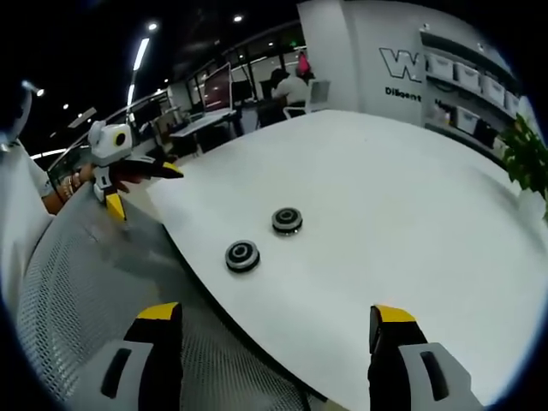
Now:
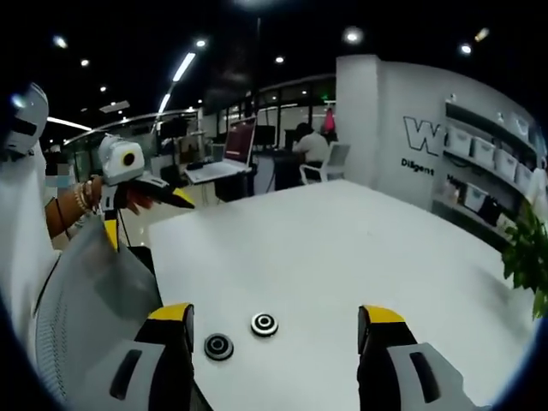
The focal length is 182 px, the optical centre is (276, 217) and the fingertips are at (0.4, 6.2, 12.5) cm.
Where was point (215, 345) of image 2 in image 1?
[237, 252]
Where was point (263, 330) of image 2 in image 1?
[286, 224]
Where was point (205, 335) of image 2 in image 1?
[225, 247]
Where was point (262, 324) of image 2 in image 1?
[284, 218]
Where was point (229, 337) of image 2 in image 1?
[252, 241]
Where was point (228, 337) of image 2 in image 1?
[251, 241]
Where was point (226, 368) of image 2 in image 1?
[253, 282]
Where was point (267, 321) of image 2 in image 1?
[289, 215]
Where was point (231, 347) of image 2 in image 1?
[255, 251]
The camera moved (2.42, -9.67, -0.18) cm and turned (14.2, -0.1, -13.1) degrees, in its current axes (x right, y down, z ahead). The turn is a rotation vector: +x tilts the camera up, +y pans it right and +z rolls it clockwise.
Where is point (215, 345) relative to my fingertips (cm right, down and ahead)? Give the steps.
In image 1: (237, 252)
Lens distortion: too large to triangulate
Depth by eye ≈ 19.9 cm
Right of the camera ≈ -8.6 cm
Down from the camera ≈ 18.1 cm
Offset = (right, down, depth) - fingertips = (-8.6, 18.1, 19.9) - (0.4, 6.2, 12.5) = (-9.0, 11.9, 7.4) cm
Between the fingers? no
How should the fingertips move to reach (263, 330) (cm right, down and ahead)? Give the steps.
In image 1: (286, 224)
Lens distortion: too large to triangulate
Depth by eye ≈ 23.3 cm
Right of the camera ≈ -2.0 cm
Down from the camera ≈ 16.8 cm
Offset = (right, down, depth) - fingertips = (-2.0, 16.8, 23.3) - (0.4, 6.2, 12.5) = (-2.4, 10.6, 10.8) cm
Between the fingers? no
